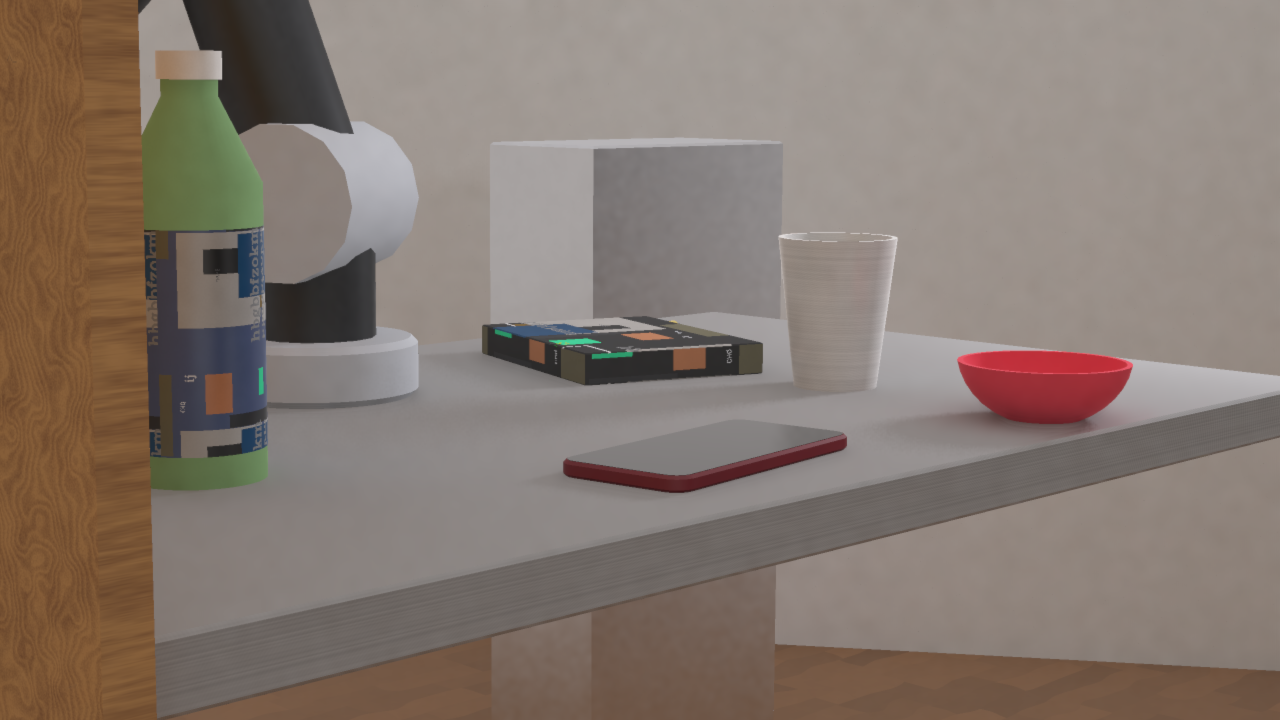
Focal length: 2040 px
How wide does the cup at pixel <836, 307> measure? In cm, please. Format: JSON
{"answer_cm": 6.1}
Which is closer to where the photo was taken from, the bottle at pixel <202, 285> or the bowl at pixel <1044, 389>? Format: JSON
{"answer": "bottle"}
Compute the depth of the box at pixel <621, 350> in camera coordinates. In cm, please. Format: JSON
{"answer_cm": 126.8}
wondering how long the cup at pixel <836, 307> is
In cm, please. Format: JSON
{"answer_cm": 9.7}
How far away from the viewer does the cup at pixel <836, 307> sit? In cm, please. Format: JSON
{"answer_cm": 122.6}
